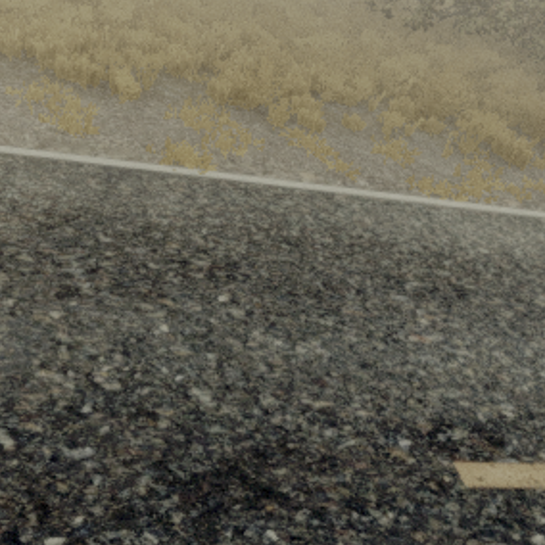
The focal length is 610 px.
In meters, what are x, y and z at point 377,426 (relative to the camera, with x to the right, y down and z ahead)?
(0.66, 1.01, 4.69)

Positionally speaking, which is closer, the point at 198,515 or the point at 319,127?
the point at 198,515

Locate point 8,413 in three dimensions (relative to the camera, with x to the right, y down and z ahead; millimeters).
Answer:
(-1601, 853, 3664)

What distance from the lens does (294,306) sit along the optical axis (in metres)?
5.41

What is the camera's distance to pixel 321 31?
12738 millimetres

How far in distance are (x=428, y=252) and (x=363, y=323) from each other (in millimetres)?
1724

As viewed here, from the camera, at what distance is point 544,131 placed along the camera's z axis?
11.3m

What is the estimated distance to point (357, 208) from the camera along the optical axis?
7253 millimetres

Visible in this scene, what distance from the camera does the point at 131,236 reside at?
541 cm

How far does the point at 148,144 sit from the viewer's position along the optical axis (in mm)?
6960

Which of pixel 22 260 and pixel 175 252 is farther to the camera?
pixel 175 252

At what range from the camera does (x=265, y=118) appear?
29.2 ft

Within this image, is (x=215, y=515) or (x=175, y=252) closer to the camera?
(x=215, y=515)

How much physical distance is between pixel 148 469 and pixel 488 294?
4.05 metres

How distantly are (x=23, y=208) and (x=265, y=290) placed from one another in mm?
2262

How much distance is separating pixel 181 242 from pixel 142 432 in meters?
2.08

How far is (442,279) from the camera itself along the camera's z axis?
6.54 metres

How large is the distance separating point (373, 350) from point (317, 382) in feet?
2.33

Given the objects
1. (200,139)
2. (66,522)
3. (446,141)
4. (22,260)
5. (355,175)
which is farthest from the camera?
(446,141)

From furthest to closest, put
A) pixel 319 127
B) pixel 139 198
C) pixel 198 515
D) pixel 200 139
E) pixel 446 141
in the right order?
pixel 446 141, pixel 319 127, pixel 200 139, pixel 139 198, pixel 198 515

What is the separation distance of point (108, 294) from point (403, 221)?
382 cm

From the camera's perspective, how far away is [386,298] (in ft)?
19.5

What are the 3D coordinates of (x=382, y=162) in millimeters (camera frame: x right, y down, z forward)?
(1480, -1583, 8904)
